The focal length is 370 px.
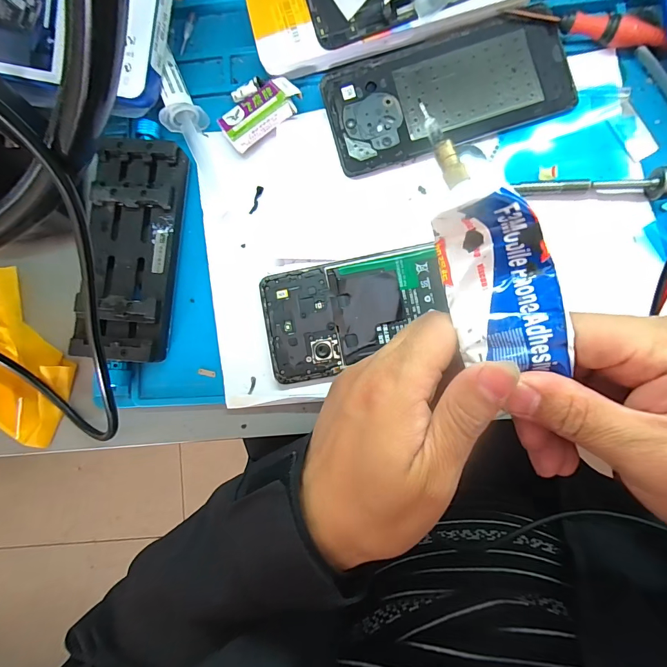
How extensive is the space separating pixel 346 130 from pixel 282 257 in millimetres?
99

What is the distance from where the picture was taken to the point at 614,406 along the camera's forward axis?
141 millimetres

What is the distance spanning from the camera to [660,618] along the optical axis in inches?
8.54

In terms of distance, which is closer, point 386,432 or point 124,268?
point 386,432

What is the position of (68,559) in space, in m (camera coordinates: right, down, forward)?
(-0.763, 0.651, 1.065)

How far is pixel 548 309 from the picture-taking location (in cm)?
15.3

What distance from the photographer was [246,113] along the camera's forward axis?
0.26 meters

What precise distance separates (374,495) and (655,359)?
0.12 metres

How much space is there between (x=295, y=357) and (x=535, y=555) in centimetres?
24.1

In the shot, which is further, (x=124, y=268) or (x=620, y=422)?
(x=124, y=268)

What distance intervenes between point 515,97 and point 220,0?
9.04 inches

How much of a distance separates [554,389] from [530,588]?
0.19 meters

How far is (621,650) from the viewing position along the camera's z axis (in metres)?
0.20

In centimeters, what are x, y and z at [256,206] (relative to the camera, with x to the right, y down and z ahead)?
(-5.6, -9.2, 26.7)

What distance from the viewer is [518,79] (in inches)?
9.82

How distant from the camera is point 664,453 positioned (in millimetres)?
130

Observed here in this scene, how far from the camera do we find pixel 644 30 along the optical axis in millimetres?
235

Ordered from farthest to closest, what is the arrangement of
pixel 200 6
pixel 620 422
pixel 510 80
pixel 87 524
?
1. pixel 87 524
2. pixel 200 6
3. pixel 510 80
4. pixel 620 422

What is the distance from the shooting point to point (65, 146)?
15.5cm

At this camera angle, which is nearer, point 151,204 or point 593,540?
point 151,204

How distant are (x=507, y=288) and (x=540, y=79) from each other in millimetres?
185

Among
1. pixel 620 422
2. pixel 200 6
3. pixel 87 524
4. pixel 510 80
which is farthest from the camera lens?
pixel 87 524

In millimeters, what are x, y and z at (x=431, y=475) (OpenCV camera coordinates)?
(39, 57, 148)
